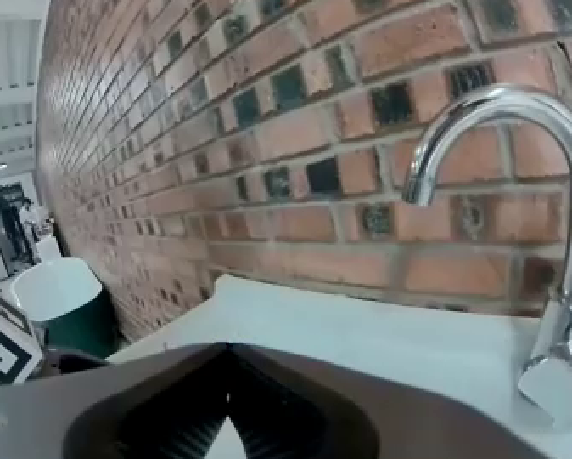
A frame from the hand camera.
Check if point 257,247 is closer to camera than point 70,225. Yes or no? yes
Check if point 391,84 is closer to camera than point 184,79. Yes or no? yes
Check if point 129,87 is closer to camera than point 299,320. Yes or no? no
